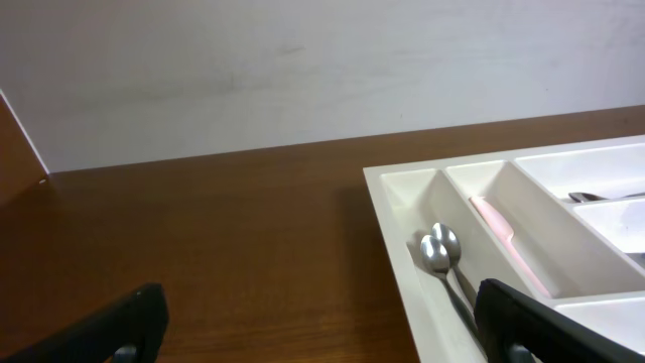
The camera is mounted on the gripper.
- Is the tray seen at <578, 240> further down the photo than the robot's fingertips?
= no
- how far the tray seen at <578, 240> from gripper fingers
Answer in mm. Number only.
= 289
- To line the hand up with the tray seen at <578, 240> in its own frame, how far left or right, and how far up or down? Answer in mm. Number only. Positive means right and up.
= [221, -96]
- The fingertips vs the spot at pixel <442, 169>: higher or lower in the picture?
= lower
